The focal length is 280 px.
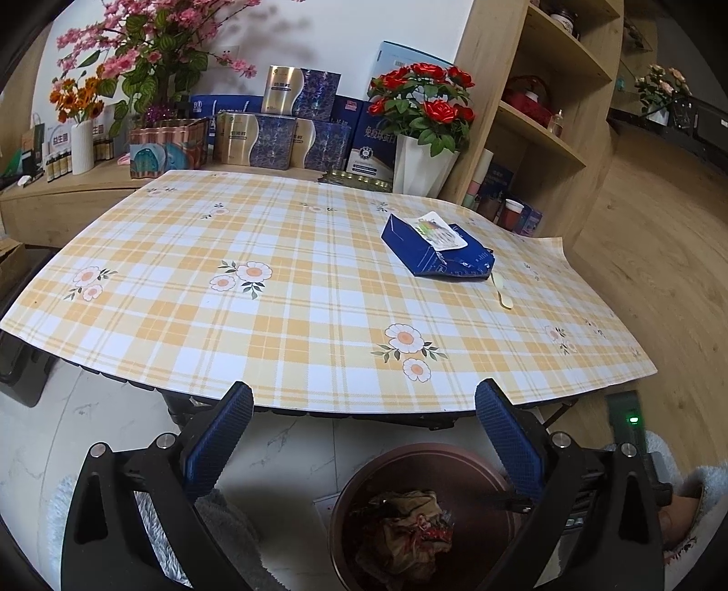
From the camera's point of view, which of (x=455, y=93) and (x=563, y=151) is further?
(x=563, y=151)

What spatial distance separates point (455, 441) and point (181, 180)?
97.2cm

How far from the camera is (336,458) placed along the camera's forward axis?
24.01 inches

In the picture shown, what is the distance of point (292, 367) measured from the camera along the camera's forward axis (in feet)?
0.686

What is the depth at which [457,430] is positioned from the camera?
75.0 centimetres

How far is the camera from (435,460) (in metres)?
0.347

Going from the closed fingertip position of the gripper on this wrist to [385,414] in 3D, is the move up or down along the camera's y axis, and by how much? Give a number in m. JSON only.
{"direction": "down", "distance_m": 0.050}

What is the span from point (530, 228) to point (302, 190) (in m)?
0.815

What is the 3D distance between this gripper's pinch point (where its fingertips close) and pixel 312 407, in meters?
0.077

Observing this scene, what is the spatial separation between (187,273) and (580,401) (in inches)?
43.26

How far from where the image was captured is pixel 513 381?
25.7 cm

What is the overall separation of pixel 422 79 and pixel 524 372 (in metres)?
0.645

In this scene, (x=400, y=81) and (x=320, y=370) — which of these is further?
(x=400, y=81)

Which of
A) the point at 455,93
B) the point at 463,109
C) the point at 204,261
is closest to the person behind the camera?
the point at 204,261

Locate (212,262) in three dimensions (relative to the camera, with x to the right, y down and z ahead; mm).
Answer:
(-167, -44, 280)

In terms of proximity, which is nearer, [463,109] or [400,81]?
[400,81]

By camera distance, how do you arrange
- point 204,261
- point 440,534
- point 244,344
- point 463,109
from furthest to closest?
point 463,109
point 440,534
point 204,261
point 244,344

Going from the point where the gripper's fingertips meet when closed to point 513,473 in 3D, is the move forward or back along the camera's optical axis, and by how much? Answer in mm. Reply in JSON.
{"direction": "back", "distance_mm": 62}

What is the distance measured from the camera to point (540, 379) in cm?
26.9

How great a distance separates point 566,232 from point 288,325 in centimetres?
98.7

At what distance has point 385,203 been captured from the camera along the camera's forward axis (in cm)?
59.8

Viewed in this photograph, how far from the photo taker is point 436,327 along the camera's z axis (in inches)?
11.65

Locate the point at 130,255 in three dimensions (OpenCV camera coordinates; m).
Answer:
(-0.279, -0.056, 0.250)

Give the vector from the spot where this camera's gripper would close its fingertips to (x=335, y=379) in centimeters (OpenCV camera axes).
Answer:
(-2.1, 2.5, 8.0)

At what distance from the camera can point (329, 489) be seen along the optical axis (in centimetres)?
54.1

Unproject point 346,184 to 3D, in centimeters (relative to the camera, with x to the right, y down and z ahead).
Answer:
(-4.6, -33.7, 75.0)

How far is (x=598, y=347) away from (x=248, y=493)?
0.775 meters
